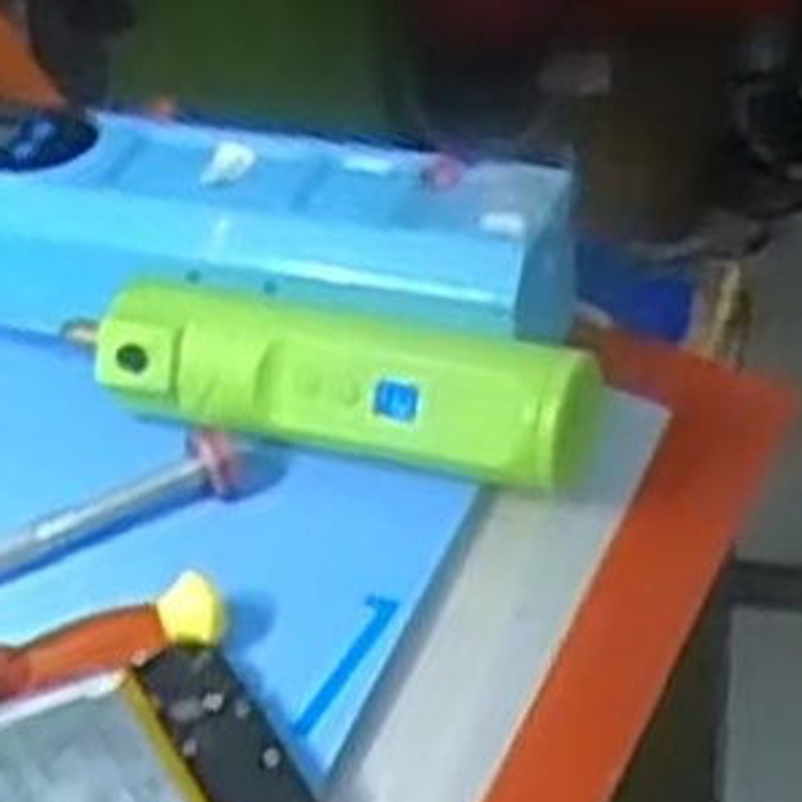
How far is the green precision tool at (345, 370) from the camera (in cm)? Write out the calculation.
Edges: (90, 339), (593, 425)
Physical span across the line of sight ≈ 12.2 cm
Span in the image = √((593 − 90)² + (425 − 339)²) = 510 px
Focal length ≈ 2150 px
Depth = focal length × physical span ÷ span in the image = 2150 × 12.2 ÷ 510 = 51.4 cm
